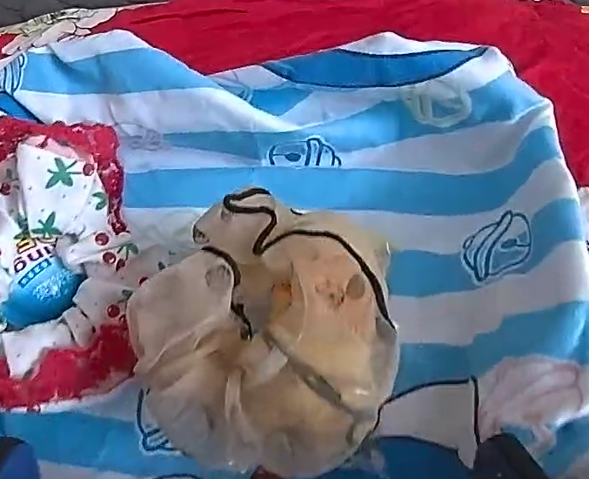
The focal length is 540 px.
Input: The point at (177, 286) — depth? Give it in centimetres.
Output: 15.8 centimetres
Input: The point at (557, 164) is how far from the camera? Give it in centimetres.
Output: 19.4 centimetres
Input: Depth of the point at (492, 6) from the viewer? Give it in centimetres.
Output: 34.8 centimetres
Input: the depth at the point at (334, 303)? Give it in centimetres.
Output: 14.9 centimetres
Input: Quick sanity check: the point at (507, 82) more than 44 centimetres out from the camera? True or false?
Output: false
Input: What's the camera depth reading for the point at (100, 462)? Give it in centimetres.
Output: 18.1 centimetres
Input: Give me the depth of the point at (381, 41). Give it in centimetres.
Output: 21.7 centimetres
